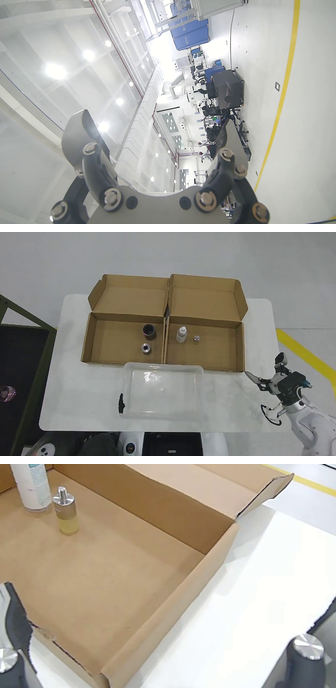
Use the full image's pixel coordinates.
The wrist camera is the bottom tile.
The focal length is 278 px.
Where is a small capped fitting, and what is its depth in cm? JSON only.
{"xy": [67, 515], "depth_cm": 34.6}
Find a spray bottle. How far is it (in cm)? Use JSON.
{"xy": [28, 468], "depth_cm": 34.1}
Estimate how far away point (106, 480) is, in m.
0.405
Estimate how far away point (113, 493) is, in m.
0.411
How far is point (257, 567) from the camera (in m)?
0.371
